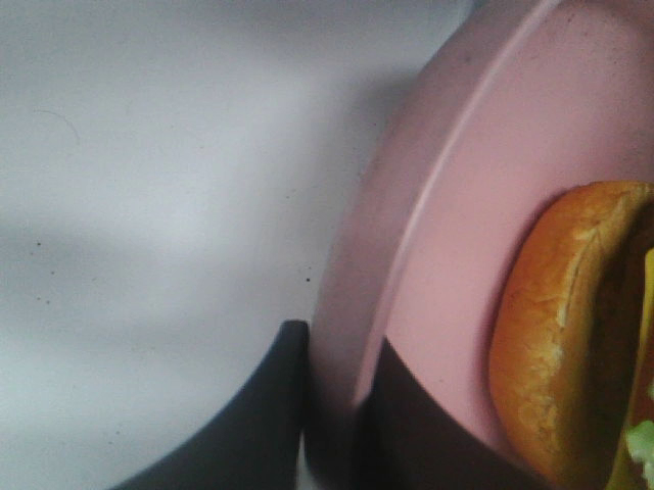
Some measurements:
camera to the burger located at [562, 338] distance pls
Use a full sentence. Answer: The range from the camera to the burger located at [562, 338] is 144 mm.
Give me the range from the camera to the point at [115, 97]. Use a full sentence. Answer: Looking through the camera, the point at [115, 97] is about 156 mm away.
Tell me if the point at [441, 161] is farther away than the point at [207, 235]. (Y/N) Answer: N
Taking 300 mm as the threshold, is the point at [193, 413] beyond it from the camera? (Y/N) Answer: N
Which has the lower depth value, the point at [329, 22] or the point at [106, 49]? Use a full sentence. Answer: Comparing the point at [329, 22] and the point at [106, 49], the smaller distance from the camera belongs to the point at [106, 49].
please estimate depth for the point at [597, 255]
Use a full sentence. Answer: The point at [597, 255] sits 144 mm from the camera.
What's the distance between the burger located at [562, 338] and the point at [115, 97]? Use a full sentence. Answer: The straight-line distance between the burger located at [562, 338] and the point at [115, 97] is 148 mm.
